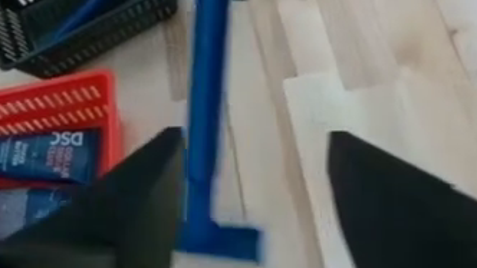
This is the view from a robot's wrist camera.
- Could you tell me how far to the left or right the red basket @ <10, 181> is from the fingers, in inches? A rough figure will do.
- 6 inches to the left
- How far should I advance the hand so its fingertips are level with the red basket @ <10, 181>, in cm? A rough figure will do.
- 20 centimetres
